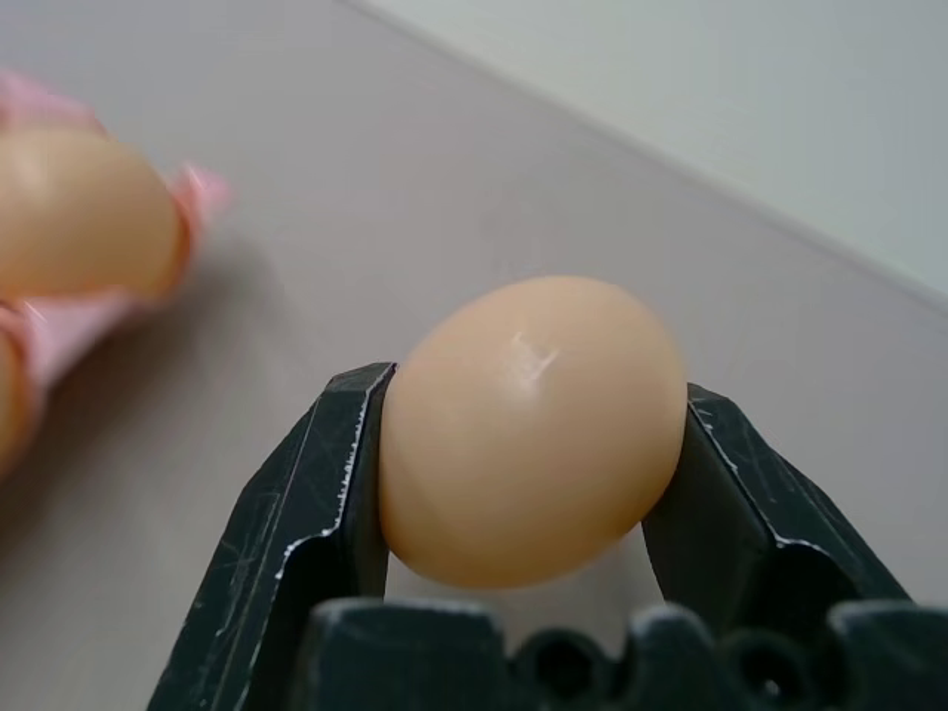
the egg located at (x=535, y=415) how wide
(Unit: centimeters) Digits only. 3.9
